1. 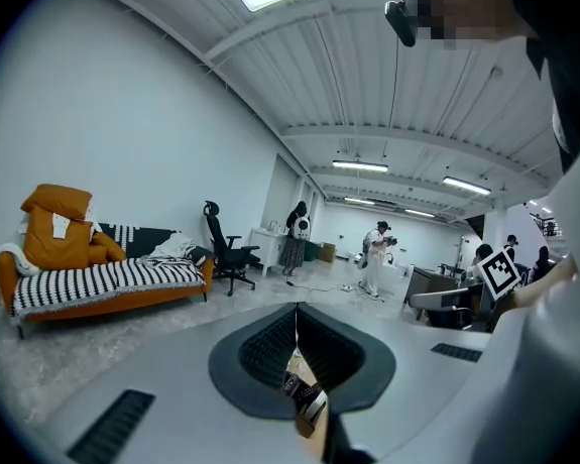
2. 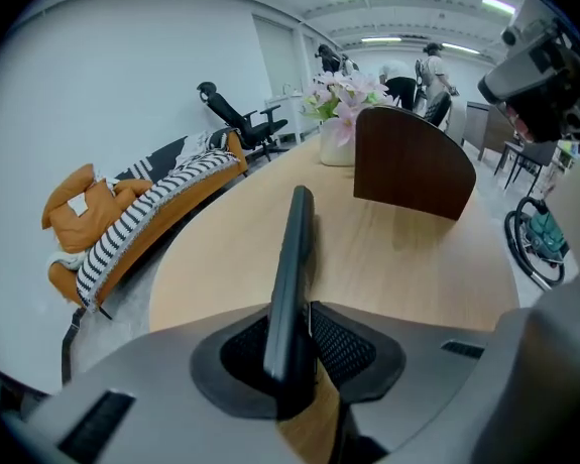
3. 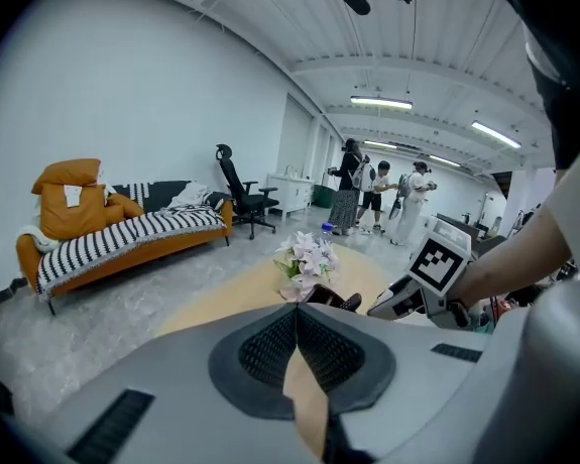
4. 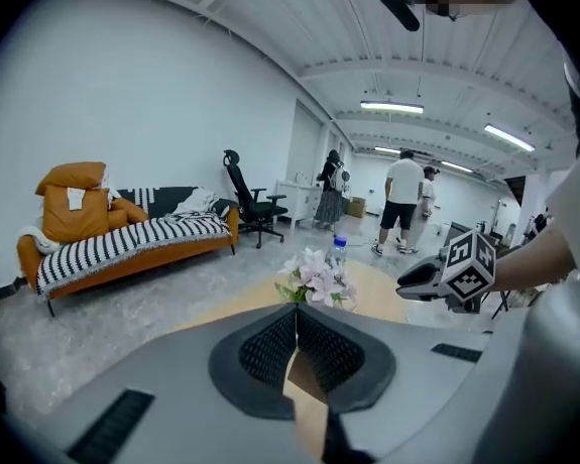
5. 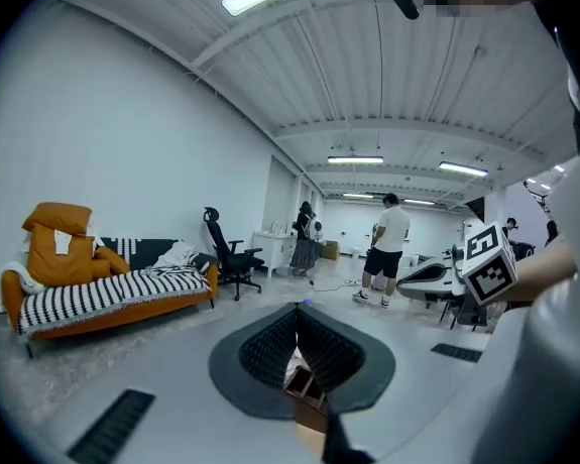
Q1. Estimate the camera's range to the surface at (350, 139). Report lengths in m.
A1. 2.68

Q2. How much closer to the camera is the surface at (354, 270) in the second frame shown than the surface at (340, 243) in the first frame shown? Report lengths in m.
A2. 5.53

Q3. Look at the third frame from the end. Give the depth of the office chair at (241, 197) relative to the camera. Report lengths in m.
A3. 1.70

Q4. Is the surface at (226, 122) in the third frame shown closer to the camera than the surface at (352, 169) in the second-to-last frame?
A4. yes

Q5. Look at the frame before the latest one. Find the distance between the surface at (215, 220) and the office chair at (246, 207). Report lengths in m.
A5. 0.46

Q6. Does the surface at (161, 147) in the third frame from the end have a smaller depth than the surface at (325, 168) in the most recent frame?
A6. yes

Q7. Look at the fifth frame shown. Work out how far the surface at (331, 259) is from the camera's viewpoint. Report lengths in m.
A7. 5.35

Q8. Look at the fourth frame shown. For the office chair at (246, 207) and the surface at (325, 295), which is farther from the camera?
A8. office chair at (246, 207)

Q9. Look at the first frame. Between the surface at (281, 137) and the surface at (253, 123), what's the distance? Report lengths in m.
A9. 0.67

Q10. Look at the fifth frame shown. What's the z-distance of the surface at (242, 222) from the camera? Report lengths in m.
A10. 2.55

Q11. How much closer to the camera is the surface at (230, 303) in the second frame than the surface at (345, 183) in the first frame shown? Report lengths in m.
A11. 4.76

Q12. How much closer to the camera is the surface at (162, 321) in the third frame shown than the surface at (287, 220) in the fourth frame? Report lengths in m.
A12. 2.37

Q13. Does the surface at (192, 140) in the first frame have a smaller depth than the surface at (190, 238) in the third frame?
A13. no

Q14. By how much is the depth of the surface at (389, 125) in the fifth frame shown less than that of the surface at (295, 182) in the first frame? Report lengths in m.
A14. 2.50

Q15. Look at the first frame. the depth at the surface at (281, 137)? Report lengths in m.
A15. 2.70

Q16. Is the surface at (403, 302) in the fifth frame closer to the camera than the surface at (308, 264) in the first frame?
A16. yes

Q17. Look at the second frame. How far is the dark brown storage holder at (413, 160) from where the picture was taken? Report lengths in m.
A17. 0.14

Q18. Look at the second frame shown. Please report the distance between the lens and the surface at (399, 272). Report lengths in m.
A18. 0.12

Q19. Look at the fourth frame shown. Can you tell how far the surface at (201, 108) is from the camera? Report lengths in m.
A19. 1.26

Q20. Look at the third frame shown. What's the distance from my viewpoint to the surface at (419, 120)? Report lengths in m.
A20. 2.38

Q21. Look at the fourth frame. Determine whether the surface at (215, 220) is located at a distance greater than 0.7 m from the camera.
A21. yes

